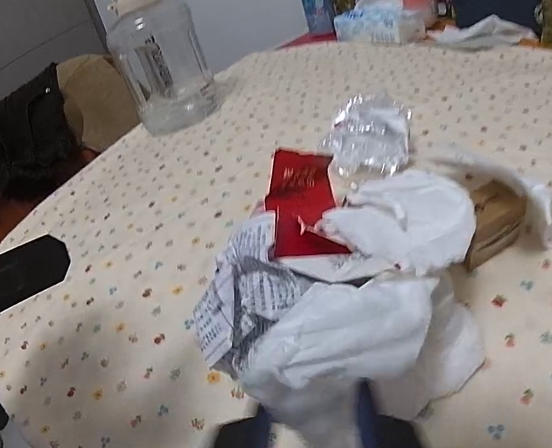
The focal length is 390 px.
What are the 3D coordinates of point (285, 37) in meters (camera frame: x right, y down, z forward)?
(0.021, -0.632, 1.213)

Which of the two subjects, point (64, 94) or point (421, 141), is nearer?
point (421, 141)

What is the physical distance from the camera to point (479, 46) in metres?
0.51

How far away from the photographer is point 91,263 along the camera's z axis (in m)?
0.32

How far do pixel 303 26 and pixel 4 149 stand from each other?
0.93 meters

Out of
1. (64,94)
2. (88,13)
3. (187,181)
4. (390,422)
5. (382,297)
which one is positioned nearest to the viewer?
(390,422)

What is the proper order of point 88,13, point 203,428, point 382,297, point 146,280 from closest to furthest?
point 382,297
point 203,428
point 146,280
point 88,13

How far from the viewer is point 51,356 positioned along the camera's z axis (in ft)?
0.80

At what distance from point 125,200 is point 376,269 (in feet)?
1.05

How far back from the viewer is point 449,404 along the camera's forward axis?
0.475 feet

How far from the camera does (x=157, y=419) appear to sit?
181 millimetres

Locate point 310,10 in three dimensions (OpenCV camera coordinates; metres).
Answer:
(0.063, -0.468, 0.758)

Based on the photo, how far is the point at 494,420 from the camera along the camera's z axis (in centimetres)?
13.1

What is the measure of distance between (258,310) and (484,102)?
1.138 feet

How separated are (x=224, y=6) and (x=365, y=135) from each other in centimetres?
122.2

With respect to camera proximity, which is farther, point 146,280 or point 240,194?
point 240,194

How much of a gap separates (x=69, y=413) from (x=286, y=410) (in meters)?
0.18

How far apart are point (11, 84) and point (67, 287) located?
5.238ft

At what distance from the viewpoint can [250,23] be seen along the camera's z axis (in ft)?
4.09

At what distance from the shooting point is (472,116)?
1.123 ft

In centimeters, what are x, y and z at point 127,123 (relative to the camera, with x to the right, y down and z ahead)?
(-28.4, -19.8, 69.8)

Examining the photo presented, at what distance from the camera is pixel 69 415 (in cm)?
19.7

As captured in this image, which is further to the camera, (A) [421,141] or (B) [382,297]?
(A) [421,141]
